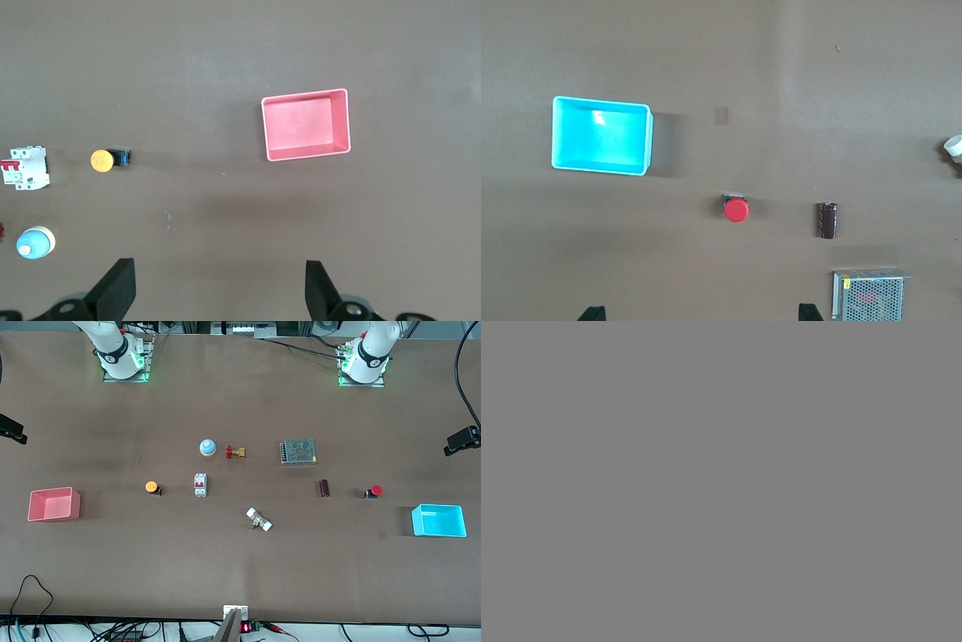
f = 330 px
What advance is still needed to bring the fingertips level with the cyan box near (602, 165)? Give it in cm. Still 38.5 cm.
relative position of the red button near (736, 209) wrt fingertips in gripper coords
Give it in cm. Looks like 2.9 cm to the right, 0.1 cm up and 35.2 cm forward.
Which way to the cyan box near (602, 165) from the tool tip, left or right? For the cyan box near (602, 165), it's left.
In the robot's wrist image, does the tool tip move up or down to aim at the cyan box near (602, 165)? The answer is up.
